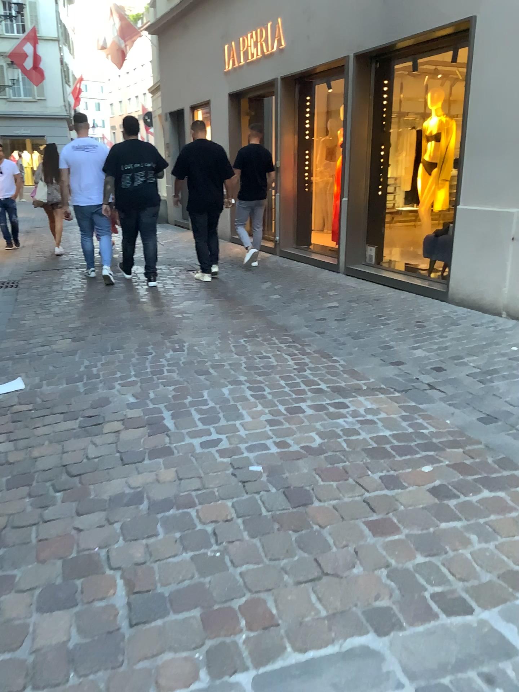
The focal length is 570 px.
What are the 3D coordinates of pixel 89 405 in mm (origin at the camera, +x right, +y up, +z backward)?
(-907, -360, -3080)

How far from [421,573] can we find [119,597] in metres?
0.91

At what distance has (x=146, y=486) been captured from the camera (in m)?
2.25

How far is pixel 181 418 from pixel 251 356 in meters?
1.09

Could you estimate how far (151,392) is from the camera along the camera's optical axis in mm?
3236

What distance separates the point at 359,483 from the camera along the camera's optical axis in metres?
2.25

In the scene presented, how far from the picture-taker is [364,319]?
16.0ft

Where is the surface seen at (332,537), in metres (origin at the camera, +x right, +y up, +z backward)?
(0.25, -0.67, -1.92)

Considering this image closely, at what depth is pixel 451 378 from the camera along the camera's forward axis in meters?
3.53

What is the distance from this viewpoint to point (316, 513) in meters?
2.05

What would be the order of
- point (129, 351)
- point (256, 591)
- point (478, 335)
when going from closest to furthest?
point (256, 591)
point (129, 351)
point (478, 335)

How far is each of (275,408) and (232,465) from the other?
2.13ft

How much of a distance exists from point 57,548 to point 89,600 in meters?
0.30

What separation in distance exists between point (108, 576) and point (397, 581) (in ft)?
2.88

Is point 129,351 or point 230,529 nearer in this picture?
point 230,529

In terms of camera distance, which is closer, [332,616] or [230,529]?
[332,616]

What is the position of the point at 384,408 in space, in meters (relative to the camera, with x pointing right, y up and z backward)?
(0.66, -0.37, -3.04)

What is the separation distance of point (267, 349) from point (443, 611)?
2.58m

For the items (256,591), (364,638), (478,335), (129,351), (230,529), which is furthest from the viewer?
(478,335)

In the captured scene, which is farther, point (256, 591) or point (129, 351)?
point (129, 351)

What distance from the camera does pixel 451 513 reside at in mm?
2068

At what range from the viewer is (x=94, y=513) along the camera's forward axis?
208cm

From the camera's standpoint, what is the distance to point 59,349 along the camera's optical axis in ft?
13.5
